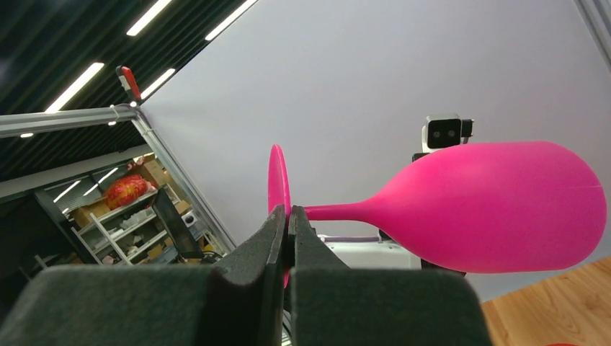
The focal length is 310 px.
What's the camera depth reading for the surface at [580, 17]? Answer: 63.1 centimetres.
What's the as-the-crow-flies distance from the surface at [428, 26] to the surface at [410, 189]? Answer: 65.9 centimetres.
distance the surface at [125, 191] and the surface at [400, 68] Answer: 443.8 centimetres.
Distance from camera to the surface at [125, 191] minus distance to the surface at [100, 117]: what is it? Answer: 348.6 centimetres.
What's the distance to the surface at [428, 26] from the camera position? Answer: 69.1 centimetres.
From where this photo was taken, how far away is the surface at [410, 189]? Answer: 17.0 centimetres.
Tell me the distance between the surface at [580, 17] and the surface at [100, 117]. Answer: 108.7 centimetres.
